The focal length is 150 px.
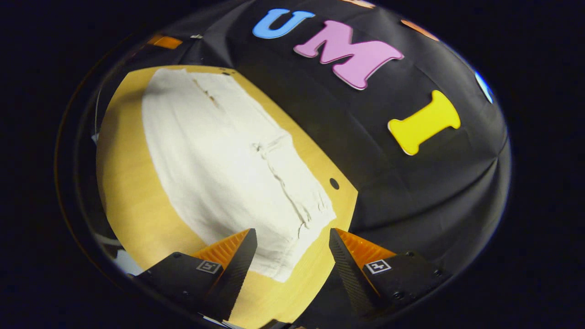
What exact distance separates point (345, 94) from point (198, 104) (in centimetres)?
50.3

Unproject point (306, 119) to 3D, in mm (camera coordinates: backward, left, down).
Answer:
(-606, -58, -239)

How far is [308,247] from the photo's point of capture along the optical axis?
0.880ft

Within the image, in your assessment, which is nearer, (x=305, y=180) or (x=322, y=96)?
(x=305, y=180)

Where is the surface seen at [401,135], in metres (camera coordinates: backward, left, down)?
(-0.413, -0.391, -0.136)

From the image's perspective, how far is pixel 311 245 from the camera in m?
0.277

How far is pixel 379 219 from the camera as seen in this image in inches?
21.95

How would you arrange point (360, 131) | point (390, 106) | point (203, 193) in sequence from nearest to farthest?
point (203, 193), point (390, 106), point (360, 131)

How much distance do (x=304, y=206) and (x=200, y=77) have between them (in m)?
0.686

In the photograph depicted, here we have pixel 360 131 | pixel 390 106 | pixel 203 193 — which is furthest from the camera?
pixel 360 131

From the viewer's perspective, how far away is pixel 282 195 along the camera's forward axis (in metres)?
0.320

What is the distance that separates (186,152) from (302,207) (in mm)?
285

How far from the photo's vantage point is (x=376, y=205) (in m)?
0.581

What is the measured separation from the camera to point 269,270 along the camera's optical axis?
186mm

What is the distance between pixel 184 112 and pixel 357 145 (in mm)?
607

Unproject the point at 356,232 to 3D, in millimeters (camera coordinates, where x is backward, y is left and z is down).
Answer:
(-600, -309, 358)

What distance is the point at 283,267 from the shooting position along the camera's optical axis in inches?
8.00

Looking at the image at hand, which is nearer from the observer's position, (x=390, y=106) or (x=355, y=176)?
(x=390, y=106)

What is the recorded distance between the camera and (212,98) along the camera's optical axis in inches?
15.28

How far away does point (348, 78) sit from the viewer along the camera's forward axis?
0.405 m

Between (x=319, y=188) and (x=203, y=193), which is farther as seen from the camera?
(x=319, y=188)

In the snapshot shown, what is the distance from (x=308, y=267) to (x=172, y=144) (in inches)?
15.54

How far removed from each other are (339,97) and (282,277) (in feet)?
2.050
